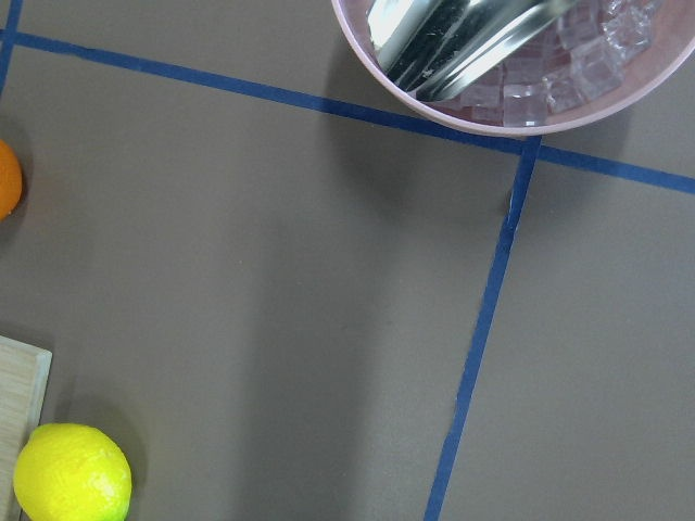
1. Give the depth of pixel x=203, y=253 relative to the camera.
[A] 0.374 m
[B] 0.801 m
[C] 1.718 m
[A]
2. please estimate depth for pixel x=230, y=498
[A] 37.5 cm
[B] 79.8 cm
[A]
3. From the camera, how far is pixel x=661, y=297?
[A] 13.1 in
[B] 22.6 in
[A]
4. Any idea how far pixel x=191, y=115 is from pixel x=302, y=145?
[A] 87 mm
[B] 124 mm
[A]
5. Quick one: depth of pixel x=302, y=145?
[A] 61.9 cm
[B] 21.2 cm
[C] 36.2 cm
[C]
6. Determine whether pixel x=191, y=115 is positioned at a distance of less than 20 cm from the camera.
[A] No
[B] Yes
[A]
